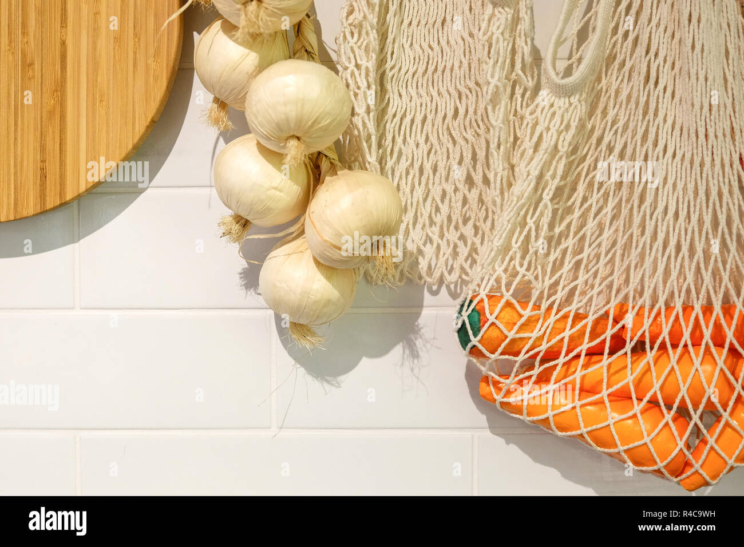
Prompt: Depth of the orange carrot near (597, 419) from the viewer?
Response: 45.9 centimetres

